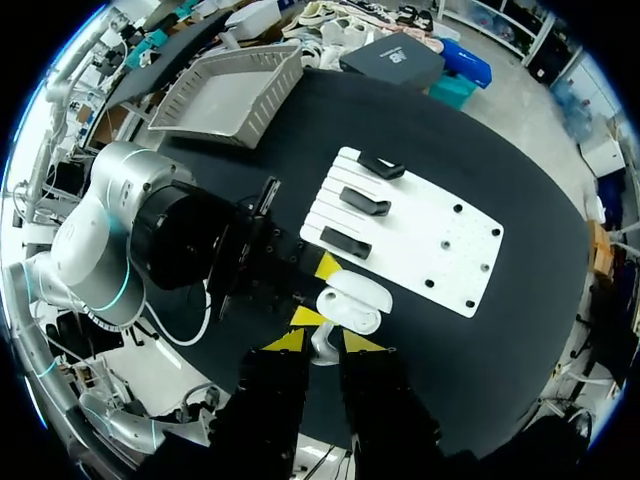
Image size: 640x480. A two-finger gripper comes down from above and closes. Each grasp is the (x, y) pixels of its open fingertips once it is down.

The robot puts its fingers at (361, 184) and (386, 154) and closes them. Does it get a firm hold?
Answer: Yes

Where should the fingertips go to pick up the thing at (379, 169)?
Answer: [[374, 182], [384, 159]]

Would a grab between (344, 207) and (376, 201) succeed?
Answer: No

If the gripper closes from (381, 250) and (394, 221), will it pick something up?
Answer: No

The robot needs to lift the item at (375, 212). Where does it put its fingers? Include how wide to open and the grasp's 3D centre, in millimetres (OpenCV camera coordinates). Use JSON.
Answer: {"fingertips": [[358, 219], [369, 192]], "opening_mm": 42, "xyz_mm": [55, -63, 286]}

